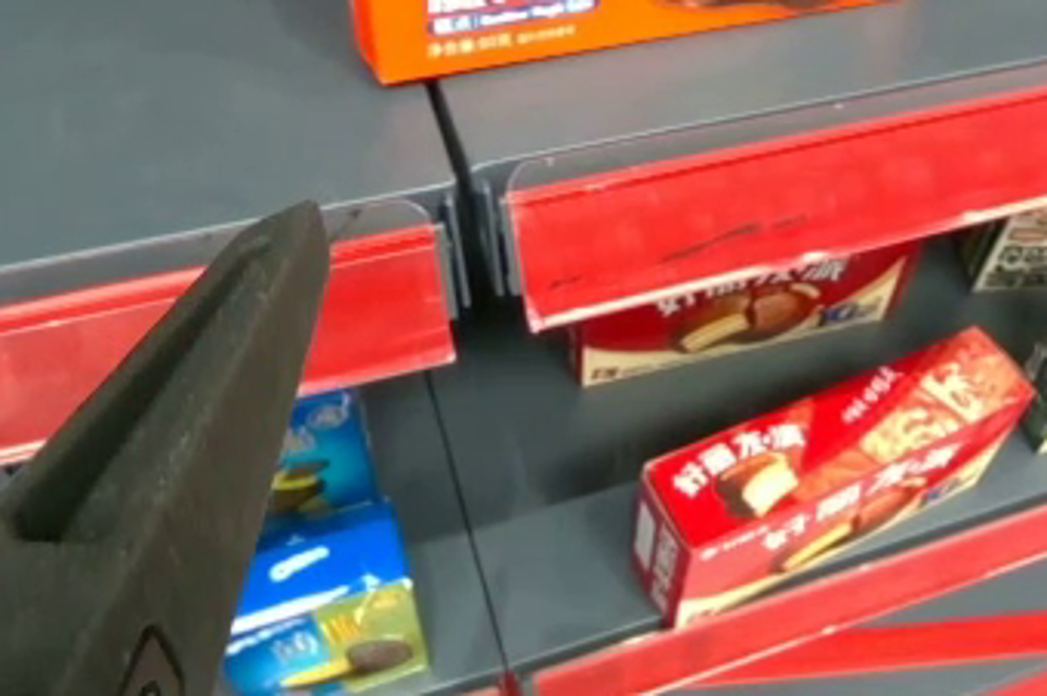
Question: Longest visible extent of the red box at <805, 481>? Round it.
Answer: 0.25 m

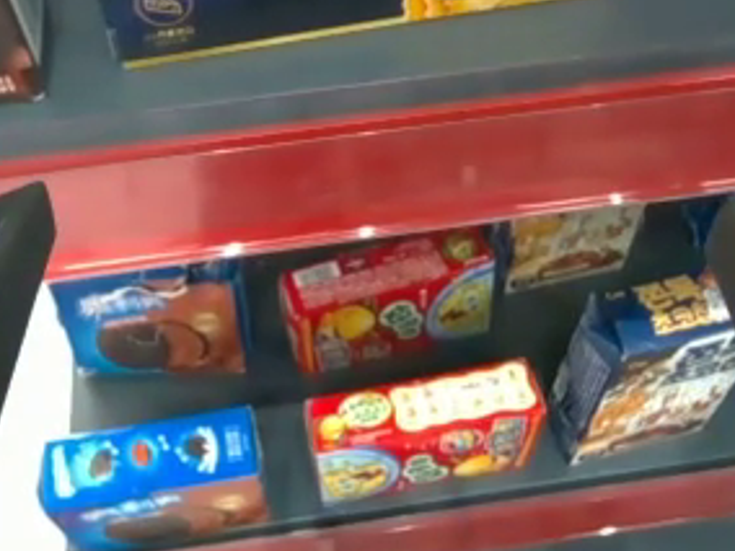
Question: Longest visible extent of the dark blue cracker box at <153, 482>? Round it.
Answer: 0.13 m

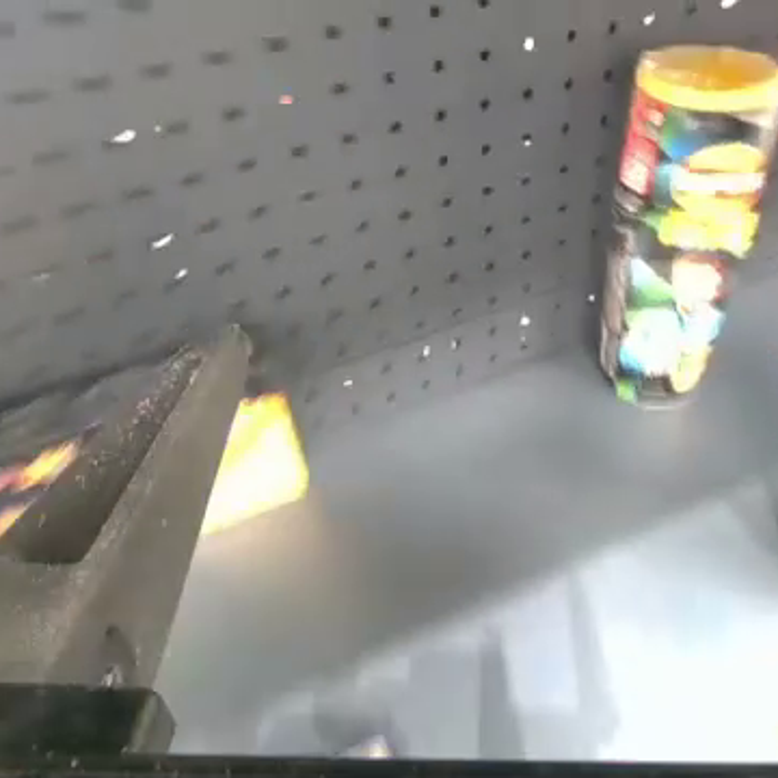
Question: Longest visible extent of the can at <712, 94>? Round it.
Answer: 0.21 m

